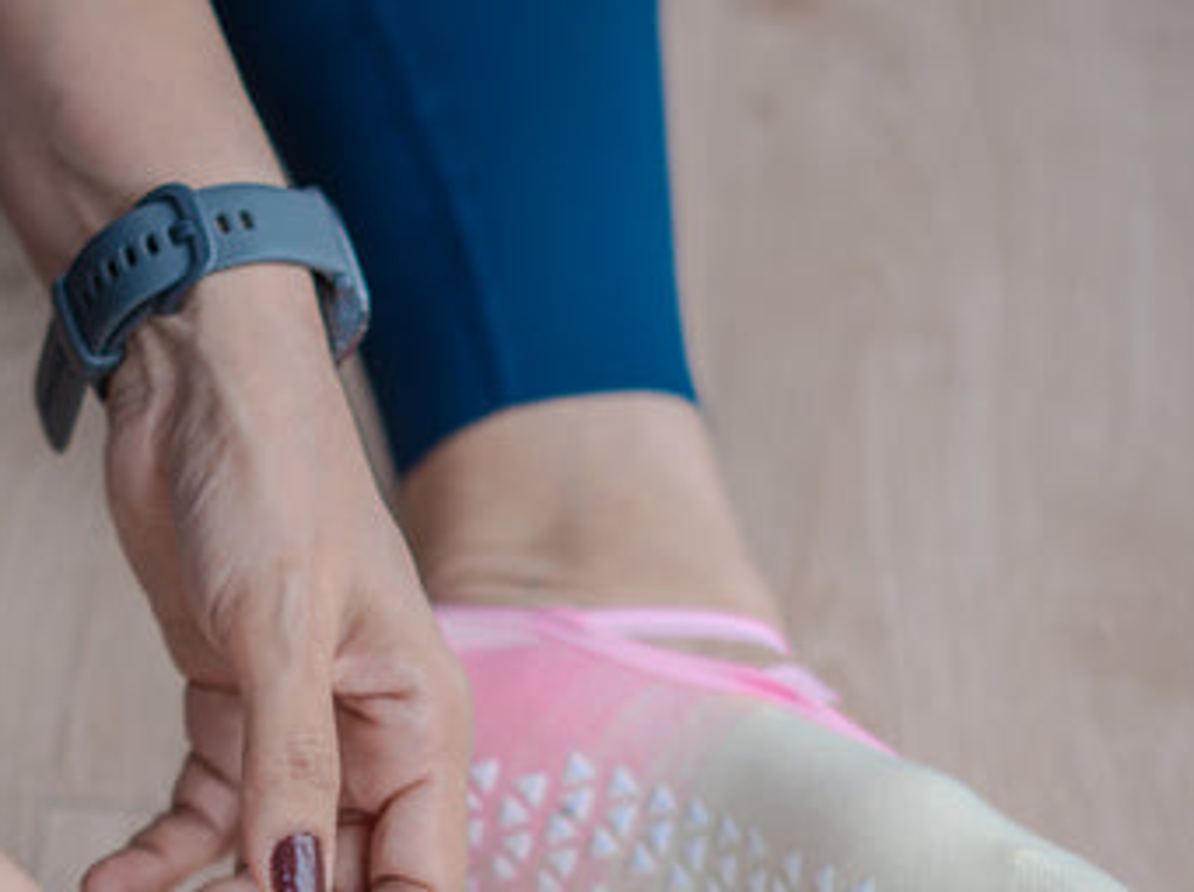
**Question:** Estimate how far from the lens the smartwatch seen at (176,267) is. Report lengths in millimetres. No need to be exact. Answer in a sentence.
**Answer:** The camera is 620 millimeters from the smartwatch seen at (176,267).

